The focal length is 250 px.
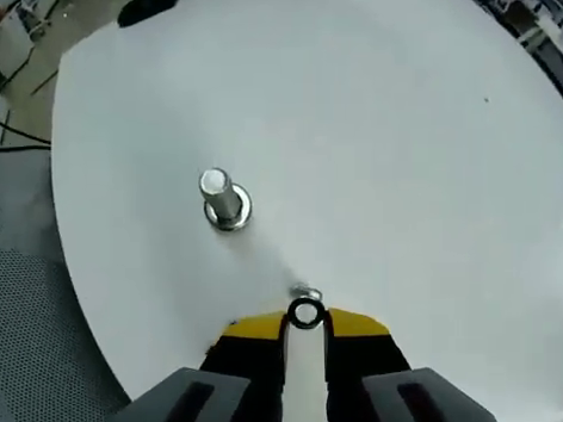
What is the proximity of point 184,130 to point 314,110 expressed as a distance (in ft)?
0.431

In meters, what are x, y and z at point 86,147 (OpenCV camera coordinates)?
(-0.224, -0.069, 0.217)

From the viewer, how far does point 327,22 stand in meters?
0.292

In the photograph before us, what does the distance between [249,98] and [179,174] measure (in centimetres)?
10.5

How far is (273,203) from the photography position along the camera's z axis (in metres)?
0.209

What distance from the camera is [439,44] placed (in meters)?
0.308

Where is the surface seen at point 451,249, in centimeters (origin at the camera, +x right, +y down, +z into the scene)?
(16.5, 4.0, 20.5)

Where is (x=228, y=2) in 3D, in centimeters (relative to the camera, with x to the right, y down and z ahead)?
(-9.3, -33.6, 30.0)

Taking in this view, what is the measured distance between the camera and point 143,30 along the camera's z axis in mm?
278

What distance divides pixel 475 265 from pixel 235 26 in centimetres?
41.9

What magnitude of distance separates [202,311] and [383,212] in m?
0.175

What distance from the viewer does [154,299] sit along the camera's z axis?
18.1cm

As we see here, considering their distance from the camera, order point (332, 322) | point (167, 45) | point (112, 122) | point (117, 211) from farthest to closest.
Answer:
point (167, 45) → point (112, 122) → point (117, 211) → point (332, 322)

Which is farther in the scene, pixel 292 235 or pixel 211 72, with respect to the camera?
pixel 211 72

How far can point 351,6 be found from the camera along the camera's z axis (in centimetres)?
31.6

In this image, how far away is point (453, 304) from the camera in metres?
0.190

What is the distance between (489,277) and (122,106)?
0.456 meters

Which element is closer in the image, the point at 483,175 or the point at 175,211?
the point at 175,211

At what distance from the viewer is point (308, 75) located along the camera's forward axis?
9.98 inches

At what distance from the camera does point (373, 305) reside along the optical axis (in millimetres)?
189

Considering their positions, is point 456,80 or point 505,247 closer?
point 505,247

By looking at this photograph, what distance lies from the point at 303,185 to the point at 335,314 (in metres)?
0.133

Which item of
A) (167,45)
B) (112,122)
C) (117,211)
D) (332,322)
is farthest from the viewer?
(167,45)
